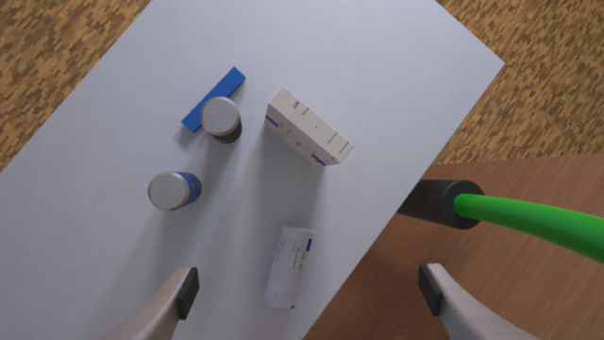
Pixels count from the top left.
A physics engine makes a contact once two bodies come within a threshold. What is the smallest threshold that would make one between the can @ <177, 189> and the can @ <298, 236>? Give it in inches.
5.7
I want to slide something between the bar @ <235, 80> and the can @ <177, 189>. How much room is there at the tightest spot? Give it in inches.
2.6
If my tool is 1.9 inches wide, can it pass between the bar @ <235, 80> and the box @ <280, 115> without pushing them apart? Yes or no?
yes
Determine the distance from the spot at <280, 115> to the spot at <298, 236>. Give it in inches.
8.3
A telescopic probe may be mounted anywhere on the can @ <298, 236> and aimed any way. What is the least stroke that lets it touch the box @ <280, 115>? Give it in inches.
4.1
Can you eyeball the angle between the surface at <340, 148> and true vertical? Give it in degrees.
90
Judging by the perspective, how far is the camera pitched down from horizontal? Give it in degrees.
82
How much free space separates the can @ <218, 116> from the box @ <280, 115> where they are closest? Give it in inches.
1.5
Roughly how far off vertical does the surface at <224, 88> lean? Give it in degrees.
90
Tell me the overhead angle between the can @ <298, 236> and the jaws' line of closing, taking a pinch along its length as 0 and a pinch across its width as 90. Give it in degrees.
74
